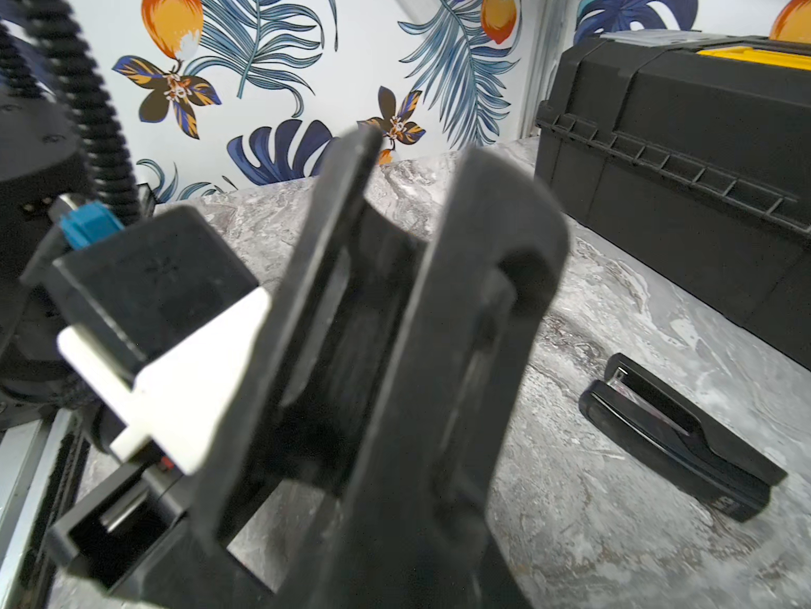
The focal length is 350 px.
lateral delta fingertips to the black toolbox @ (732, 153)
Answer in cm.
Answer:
27.6 centimeters right
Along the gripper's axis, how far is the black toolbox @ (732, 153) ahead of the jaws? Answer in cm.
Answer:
About 25.1 centimeters
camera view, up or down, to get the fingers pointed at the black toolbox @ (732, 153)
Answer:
Up
